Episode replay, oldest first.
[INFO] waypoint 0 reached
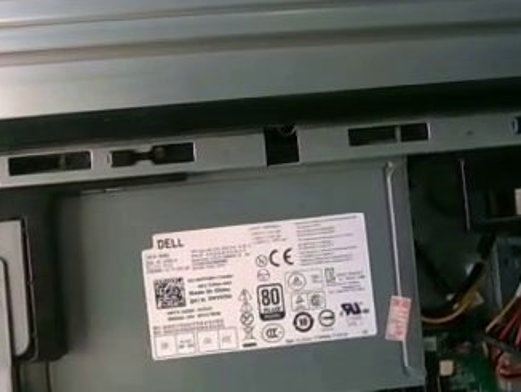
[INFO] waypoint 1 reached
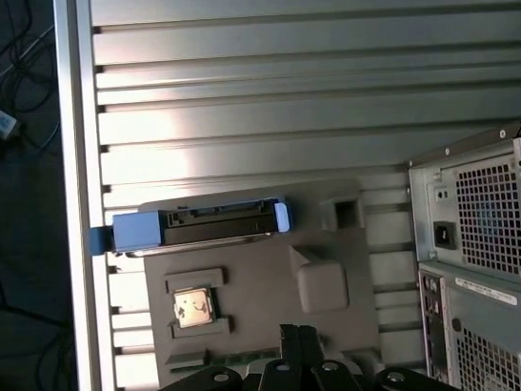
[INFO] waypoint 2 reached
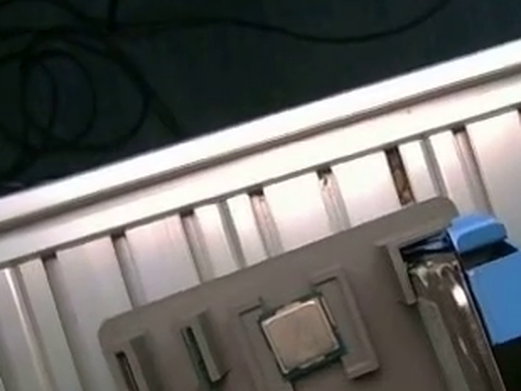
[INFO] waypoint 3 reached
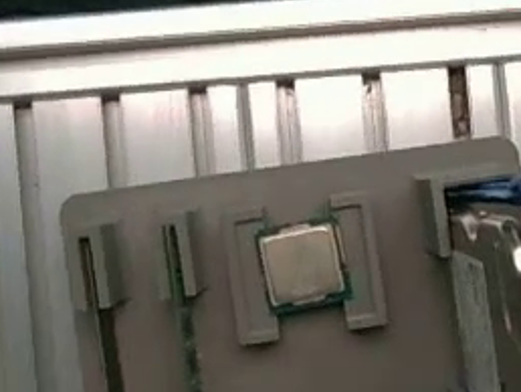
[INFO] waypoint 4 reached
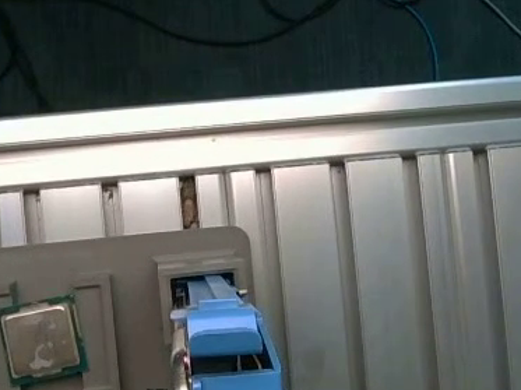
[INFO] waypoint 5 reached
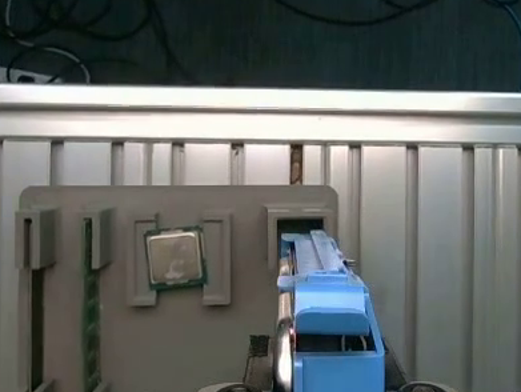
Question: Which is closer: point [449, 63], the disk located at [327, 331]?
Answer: The disk located at [327, 331].

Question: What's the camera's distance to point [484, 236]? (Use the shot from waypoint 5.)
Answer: 362 millimeters.

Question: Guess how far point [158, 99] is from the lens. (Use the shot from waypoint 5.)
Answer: 357 millimeters.

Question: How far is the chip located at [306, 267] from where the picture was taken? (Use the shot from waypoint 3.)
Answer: 350 millimeters.

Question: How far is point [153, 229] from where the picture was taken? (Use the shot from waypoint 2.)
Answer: 385 millimeters.

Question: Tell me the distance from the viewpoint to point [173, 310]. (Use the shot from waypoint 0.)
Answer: 213 millimeters.

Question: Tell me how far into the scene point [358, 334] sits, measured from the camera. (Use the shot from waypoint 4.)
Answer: 301 millimeters.

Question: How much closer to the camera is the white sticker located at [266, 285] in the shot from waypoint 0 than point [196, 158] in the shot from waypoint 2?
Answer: 167 millimeters.

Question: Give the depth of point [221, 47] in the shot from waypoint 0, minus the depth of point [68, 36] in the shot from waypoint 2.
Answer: -926 millimeters.

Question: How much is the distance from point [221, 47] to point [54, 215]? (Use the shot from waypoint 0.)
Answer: 204 millimeters.

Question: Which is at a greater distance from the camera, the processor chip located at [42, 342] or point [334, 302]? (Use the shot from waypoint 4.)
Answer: Point [334, 302].

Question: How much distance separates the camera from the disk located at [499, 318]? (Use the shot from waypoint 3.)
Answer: 242 millimeters.

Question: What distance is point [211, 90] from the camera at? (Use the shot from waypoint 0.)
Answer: 380 millimeters.

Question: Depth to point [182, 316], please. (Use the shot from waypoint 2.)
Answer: 371 millimeters.

